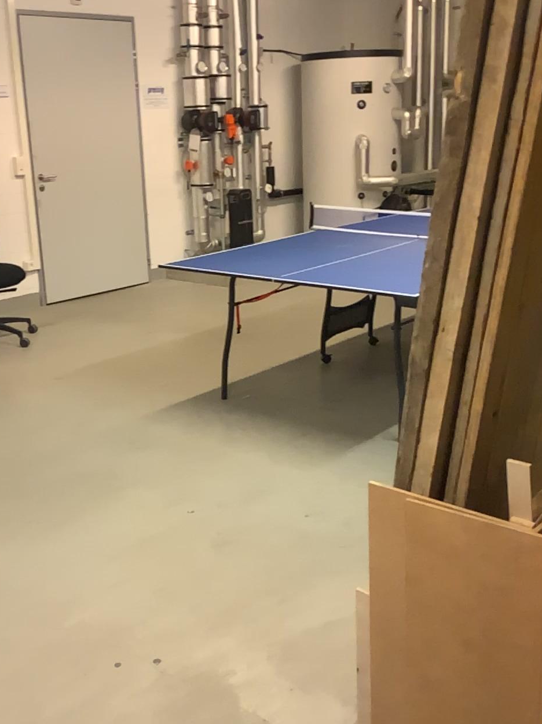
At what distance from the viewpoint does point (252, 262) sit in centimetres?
470

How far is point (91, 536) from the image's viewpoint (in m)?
3.39

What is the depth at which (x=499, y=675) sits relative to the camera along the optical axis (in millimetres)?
1927

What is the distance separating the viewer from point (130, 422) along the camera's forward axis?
4563mm

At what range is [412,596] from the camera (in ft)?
6.80

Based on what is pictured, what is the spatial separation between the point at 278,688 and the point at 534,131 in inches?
61.8

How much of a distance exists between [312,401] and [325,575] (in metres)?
1.82

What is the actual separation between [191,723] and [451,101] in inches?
64.2

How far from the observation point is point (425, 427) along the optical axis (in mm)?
2069

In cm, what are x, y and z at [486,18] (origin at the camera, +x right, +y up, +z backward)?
(41, 65, -173)

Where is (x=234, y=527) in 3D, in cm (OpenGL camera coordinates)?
(-14, -62, -344)

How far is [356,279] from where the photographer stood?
14.1 ft

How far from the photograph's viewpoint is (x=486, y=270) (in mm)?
1902

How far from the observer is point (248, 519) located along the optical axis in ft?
11.5

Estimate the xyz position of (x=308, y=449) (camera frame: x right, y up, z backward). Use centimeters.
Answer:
(17, -40, -419)

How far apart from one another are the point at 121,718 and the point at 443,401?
3.88 feet
